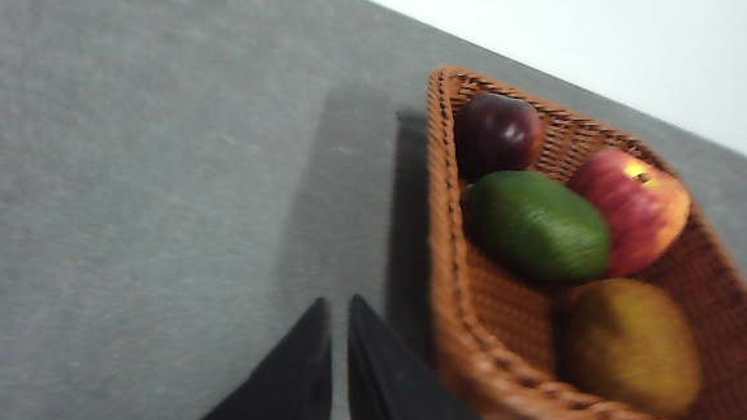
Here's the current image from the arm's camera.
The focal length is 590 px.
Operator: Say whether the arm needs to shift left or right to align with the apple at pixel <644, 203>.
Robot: Right
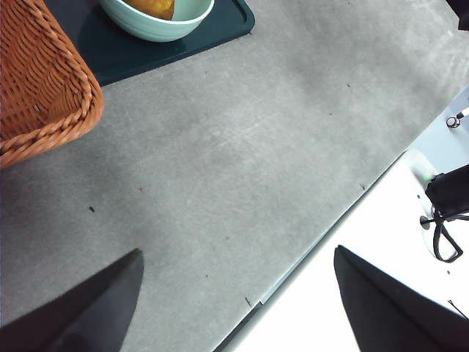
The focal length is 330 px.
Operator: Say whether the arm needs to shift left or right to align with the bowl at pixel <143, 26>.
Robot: Left
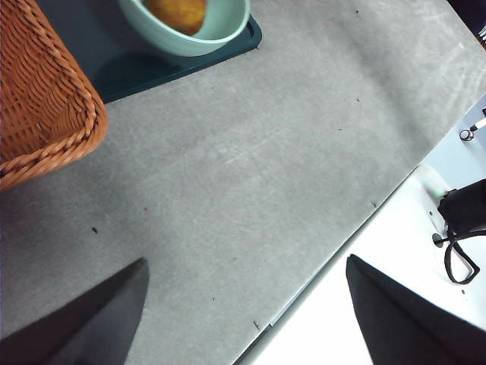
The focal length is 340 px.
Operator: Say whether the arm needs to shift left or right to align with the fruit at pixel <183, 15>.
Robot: Left
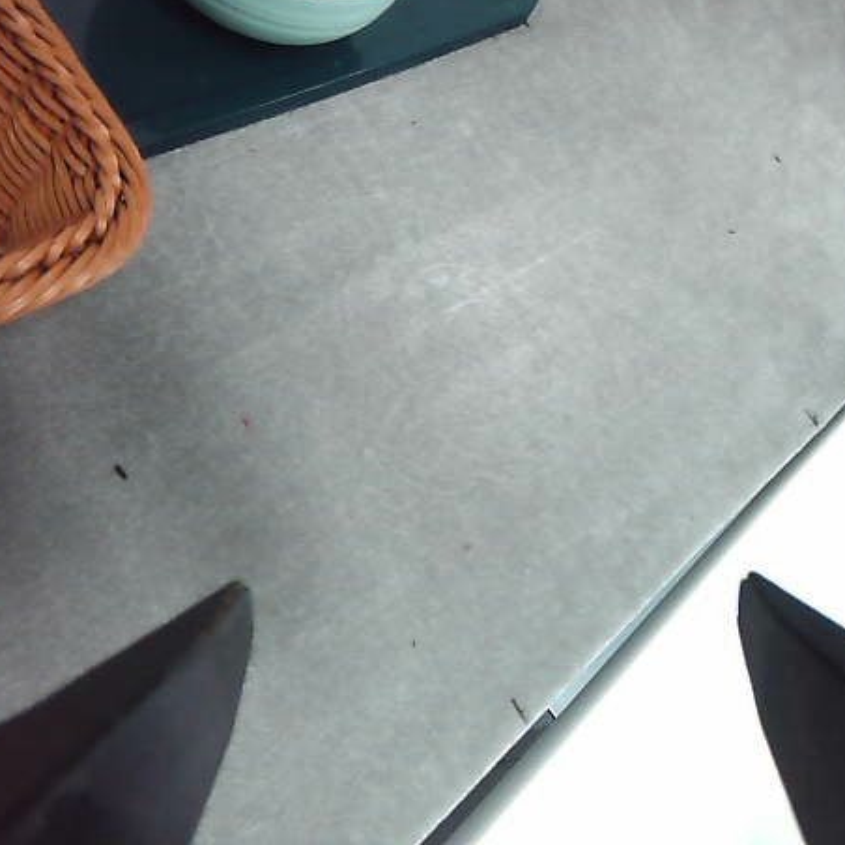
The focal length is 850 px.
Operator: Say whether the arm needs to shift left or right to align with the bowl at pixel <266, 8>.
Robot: Left
